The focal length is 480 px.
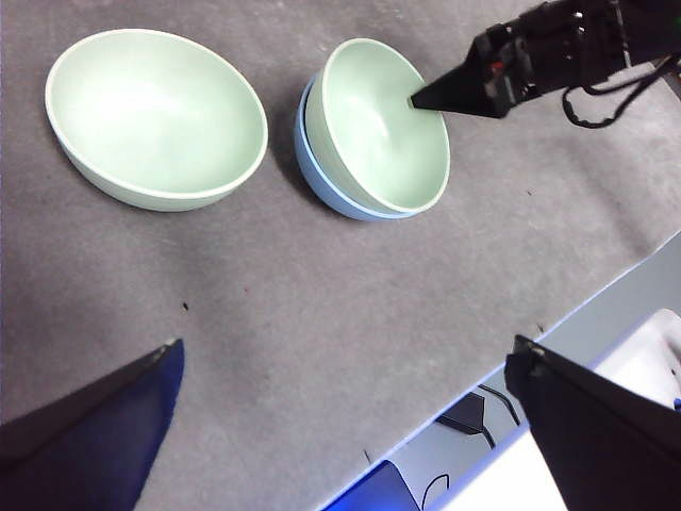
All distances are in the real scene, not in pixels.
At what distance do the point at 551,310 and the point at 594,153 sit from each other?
28.7cm

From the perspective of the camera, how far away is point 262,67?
460 mm

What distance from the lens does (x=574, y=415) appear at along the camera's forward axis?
9.8 centimetres

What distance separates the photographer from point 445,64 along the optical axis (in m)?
0.596

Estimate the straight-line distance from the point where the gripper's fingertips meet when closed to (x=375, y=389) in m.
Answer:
0.241

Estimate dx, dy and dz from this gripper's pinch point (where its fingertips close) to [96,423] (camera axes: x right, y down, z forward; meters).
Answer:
(-0.046, 0.004, -0.044)

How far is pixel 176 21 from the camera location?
440 millimetres

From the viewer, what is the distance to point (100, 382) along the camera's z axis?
0.324 ft

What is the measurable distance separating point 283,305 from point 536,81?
0.823ft

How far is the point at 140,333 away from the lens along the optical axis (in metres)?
0.309

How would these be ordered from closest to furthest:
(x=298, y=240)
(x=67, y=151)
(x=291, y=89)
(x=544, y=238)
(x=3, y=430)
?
(x=3, y=430), (x=67, y=151), (x=298, y=240), (x=291, y=89), (x=544, y=238)

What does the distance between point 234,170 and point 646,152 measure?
2.127ft

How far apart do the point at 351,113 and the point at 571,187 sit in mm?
308

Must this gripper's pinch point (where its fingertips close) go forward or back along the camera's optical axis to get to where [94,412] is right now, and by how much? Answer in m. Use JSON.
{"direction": "back", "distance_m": 0.043}

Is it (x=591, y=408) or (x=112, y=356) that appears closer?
(x=591, y=408)

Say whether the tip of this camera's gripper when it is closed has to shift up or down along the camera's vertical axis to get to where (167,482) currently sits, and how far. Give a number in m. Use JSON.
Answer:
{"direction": "down", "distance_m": 0.104}

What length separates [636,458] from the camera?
0.081 m

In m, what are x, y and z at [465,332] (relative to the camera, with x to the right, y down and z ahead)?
(0.103, 0.067, 0.423)

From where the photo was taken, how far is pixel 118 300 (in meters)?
0.312

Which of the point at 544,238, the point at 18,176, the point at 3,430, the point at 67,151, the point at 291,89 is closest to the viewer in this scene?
the point at 3,430

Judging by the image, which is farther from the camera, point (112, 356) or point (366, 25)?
point (366, 25)

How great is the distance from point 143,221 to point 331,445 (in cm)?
20.4

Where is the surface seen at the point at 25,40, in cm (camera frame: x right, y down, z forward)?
(-24.6, -16.4, 36.7)

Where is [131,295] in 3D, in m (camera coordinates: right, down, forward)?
(-0.142, 0.026, 0.317)

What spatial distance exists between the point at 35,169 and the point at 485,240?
38.6 centimetres

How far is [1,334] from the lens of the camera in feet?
0.908
